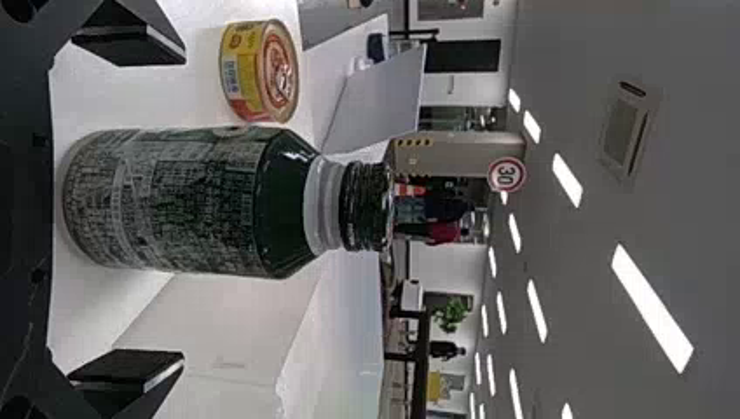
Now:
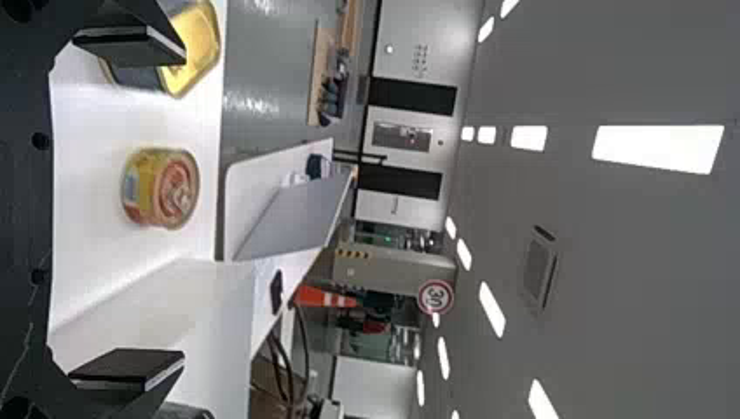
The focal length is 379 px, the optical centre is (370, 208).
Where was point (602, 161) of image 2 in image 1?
out of view
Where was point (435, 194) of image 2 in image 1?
[494, 65]
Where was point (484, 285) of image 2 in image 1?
[557, 156]
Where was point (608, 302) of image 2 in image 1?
[714, 157]
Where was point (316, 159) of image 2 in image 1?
[377, 39]
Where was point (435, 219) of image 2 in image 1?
[496, 93]
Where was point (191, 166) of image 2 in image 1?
[286, 40]
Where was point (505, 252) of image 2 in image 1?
[581, 117]
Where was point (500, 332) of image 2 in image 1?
[577, 202]
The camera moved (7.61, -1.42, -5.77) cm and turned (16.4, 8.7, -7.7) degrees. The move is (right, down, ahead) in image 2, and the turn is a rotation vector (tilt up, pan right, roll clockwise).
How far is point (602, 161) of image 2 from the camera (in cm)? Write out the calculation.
Match in image 1: out of view, so can't triangulate
Depth by eye ≈ 318.9 cm
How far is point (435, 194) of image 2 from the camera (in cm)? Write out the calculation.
Match in image 1: (494, 65)
Lens distortion: small
Without the rotation = (494, 65) rotated by (-16.4, -8.7, 7.7) degrees = (437, 195)
Disparity in x = 437 - 435 = 2 px, too small to triangulate
Depth by eye ≈ 1156.8 cm
